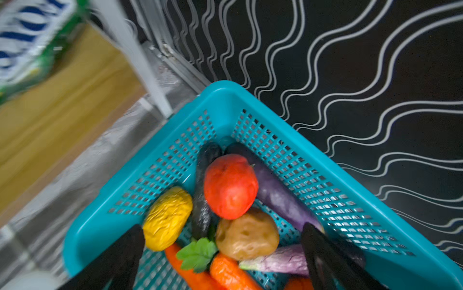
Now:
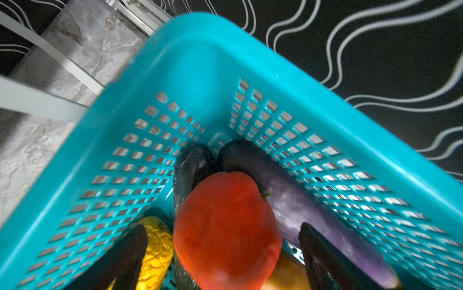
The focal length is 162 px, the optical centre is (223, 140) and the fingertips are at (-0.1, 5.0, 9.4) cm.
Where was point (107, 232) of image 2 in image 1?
[157, 186]
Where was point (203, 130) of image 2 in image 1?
[216, 135]
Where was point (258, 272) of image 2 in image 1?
[247, 190]
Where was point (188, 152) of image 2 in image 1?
[209, 145]
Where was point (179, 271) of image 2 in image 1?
[196, 217]
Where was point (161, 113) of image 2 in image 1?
[203, 121]
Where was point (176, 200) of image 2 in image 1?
[199, 173]
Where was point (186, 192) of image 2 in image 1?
[205, 166]
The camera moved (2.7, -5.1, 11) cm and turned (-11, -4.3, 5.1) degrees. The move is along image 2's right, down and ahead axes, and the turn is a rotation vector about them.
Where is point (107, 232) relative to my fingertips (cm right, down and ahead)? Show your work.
Match in image 1: (157, 186)
Lens distortion: small
Corrected for the turn = (157, 186) rotated by (11, 4.3, -5.1) degrees = (176, 158)
Parallax in y = 158 - 232 = -74 px
Pixels from centre = 158 - 140 = 18 px
Depth = (focal length × move down - pixels from centre × move ahead) / parallax = (162 × (-5.1) - 18 × 11) / (-74) = (-826.2 - 198) / (-74) = -1024.2 / (-74) = 13.8 cm
Right of the camera ≈ -9.9 cm
Down from the camera ≈ 7.3 cm
Offset = (right, down, depth) - fingertips = (-9.9, 7.3, 13.8) - (-0.1, 5.0, 9.4) = (-9.8, 2.3, 4.4) cm
Would the fingertips close on that exact spot? no
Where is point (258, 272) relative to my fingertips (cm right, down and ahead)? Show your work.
Match in image 1: (247, 190)
Lens distortion: small
Corrected for the turn = (247, 190) rotated by (11, 4.3, -5.1) degrees = (261, 155)
Parallax in y = 155 - 272 = -117 px
Pixels from centre = 155 - 140 = 15 px
Depth = (focal length × move down - pixels from centre × move ahead) / parallax = (162 × (-5.1) - 15 × 11) / (-117) = (-826.2 - 165) / (-117) = -991.2 / (-117) = 8.5 cm
Right of the camera ≈ 1.9 cm
Down from the camera ≈ 6.5 cm
Offset = (right, down, depth) - fingertips = (1.9, 6.5, 8.5) - (-0.1, 5.0, 9.4) = (2.0, 1.5, -0.9) cm
Would the fingertips close on that exact spot? yes
